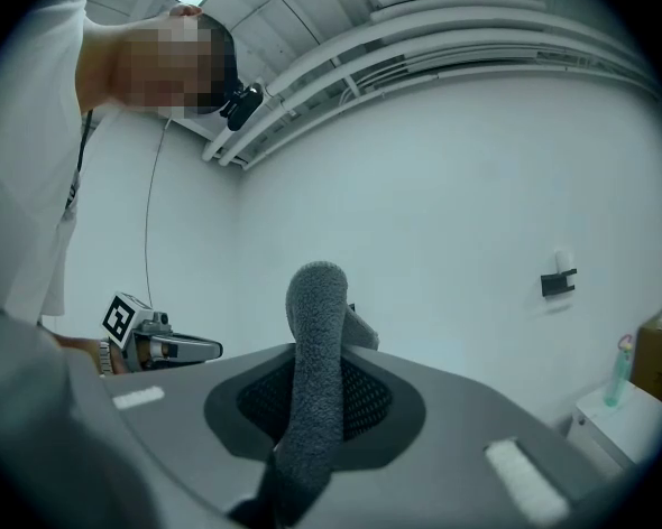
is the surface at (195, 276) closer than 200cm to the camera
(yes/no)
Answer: yes
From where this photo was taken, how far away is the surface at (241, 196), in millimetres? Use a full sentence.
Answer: The camera sees the surface at (241, 196) at a depth of 1619mm.
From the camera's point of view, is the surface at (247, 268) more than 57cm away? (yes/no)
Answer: yes
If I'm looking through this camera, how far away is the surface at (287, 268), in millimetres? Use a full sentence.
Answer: The surface at (287, 268) appears at a camera distance of 1181mm.
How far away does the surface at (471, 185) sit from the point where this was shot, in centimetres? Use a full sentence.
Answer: From the lens, the surface at (471, 185) is about 68.1cm away.
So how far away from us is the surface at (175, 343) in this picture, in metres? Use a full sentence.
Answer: The distance from the camera to the surface at (175, 343) is 0.156m.
